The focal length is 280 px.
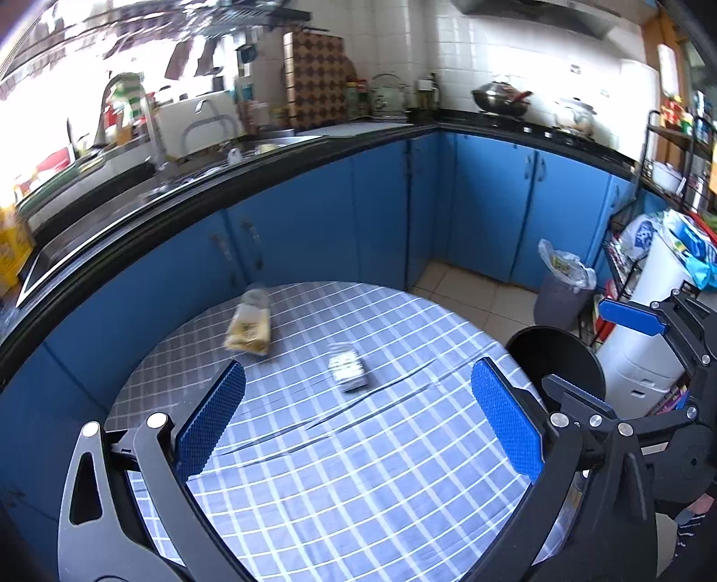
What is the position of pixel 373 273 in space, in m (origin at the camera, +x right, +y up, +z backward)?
(0.055, 0.052, -0.978)

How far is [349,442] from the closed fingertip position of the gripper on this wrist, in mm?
177

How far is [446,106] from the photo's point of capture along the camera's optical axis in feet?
4.687

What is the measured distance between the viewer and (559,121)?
0.923 metres

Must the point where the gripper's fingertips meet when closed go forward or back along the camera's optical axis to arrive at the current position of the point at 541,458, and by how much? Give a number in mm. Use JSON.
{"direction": "back", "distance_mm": 79}

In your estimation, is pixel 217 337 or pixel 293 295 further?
pixel 293 295

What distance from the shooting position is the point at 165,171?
579 mm

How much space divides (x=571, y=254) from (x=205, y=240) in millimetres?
1415

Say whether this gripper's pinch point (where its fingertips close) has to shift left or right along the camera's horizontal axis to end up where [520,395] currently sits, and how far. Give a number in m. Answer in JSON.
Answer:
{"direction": "right", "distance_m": 0.055}

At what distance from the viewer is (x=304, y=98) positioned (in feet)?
2.907

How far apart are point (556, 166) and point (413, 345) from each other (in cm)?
112.2

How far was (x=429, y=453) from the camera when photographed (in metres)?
0.239

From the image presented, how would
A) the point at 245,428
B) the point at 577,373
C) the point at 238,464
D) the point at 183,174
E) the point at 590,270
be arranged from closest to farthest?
1. the point at 238,464
2. the point at 245,428
3. the point at 577,373
4. the point at 183,174
5. the point at 590,270

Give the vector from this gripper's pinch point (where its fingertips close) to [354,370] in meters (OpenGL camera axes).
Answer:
(-0.004, -0.058, -0.174)

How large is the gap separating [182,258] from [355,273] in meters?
0.558

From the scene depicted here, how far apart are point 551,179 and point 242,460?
4.474 feet

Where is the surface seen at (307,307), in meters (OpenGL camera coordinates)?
(-0.079, -0.030, -0.420)

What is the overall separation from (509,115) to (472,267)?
2.847 feet

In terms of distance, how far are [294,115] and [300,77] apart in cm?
16.7

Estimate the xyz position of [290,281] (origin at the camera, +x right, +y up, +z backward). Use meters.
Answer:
(-0.155, 0.016, -0.620)

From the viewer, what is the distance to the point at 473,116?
4.393ft

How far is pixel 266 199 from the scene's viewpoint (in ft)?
1.603

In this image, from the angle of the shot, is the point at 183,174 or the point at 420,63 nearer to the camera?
the point at 183,174

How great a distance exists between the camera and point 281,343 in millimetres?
366

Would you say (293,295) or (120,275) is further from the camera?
(293,295)

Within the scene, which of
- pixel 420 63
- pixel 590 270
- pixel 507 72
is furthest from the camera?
pixel 420 63

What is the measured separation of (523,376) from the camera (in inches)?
11.57
